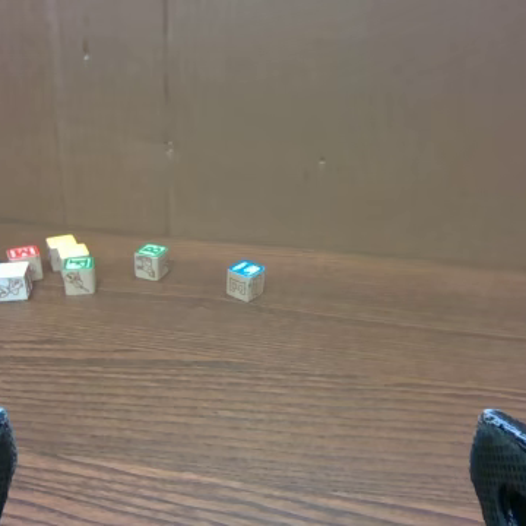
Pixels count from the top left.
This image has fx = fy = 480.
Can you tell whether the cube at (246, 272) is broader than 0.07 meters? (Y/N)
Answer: N.
